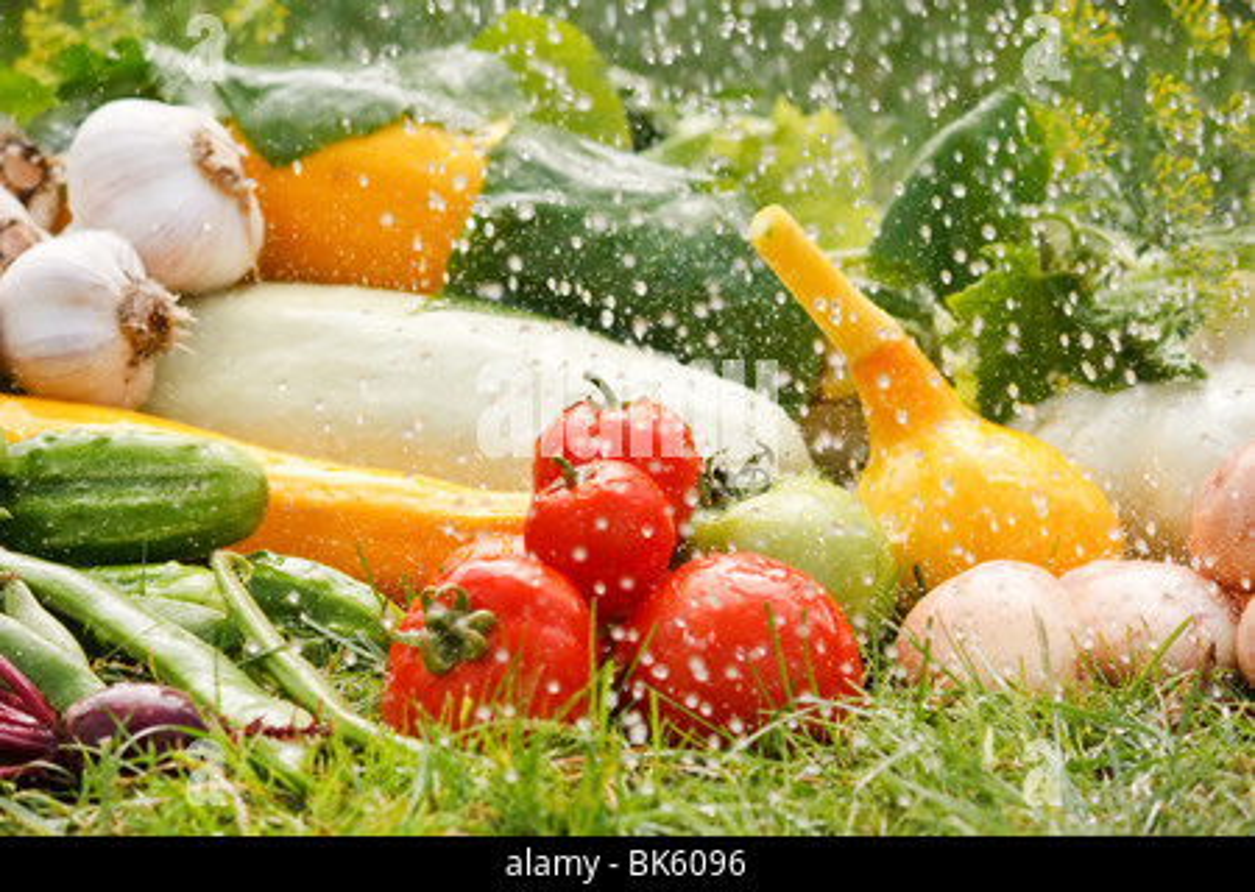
The estimated depth of the green tomato @ column 812, row 542 from the camera is 70.4 cm.
The estimated depth of the green bean @ column 294, row 662 from the camera is 64.6 cm.
The estimated depth of the red tomato @ column 734, row 645 from the camera is 62.8 cm.
